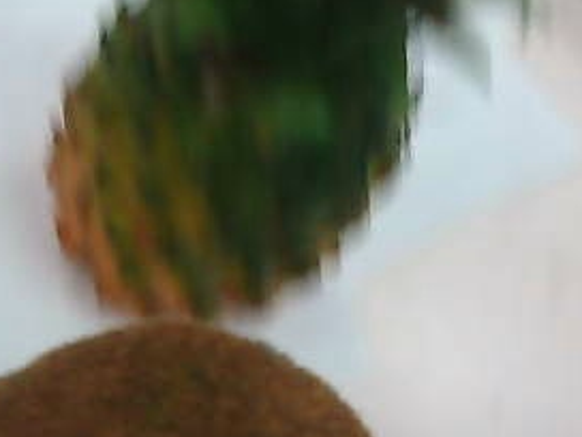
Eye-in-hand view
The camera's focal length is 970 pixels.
Query: Which one is closer up, pixel (294, 277) or pixel (360, 28)?
Result: Pixel (360, 28).
Query: Which one is closer up, pixel (5, 176) or the pineapple @ (244, 153)?
Result: The pineapple @ (244, 153).
Query: Which one is closer up, pixel (155, 148) or pixel (491, 397)?
Result: Pixel (155, 148).
